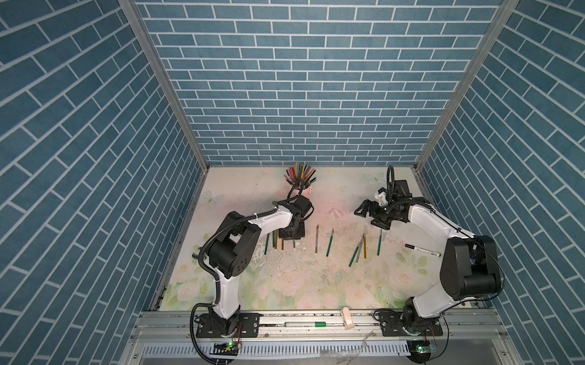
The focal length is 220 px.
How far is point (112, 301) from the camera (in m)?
0.66
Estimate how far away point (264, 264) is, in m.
0.89
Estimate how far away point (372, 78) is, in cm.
90.1
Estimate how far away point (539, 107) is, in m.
0.63
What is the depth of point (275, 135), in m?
1.12
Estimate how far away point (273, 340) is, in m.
0.73
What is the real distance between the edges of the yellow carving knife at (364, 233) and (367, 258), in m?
0.10
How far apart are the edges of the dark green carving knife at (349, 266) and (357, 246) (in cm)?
9.1
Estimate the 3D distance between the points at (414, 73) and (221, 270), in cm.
97.9
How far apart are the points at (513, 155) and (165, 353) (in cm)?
126.3
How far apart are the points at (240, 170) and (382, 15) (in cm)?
91.6
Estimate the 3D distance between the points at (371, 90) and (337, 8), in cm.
32.9
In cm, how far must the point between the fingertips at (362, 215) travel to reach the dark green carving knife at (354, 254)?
16.2
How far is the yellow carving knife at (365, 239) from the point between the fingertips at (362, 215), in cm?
11.5
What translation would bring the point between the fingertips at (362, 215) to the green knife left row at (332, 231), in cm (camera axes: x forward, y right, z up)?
6.2, -11.5, -7.9
